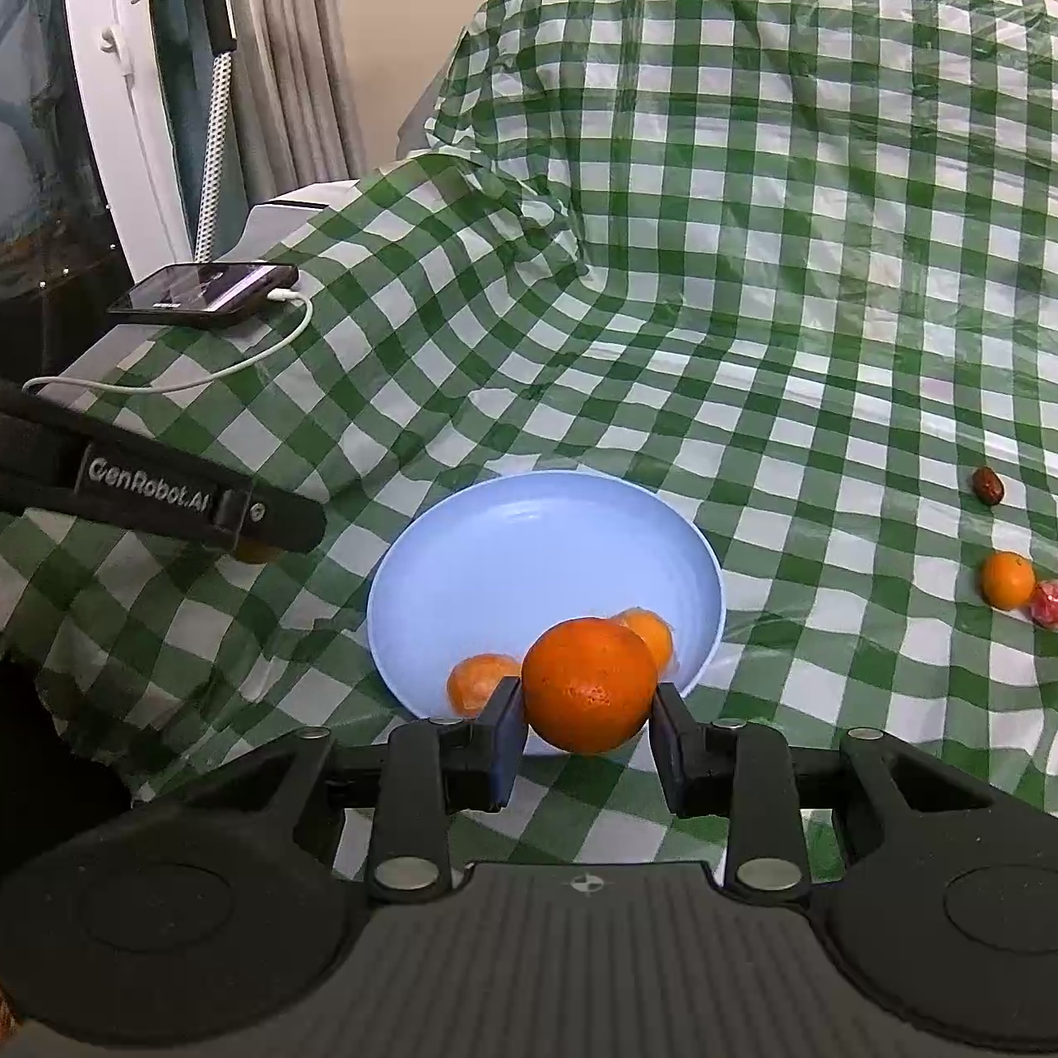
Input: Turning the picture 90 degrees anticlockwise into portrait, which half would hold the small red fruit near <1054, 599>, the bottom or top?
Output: Top
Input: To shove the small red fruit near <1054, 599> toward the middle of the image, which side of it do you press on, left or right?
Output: Right
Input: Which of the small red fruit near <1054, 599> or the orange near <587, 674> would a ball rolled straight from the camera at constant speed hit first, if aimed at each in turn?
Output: The orange
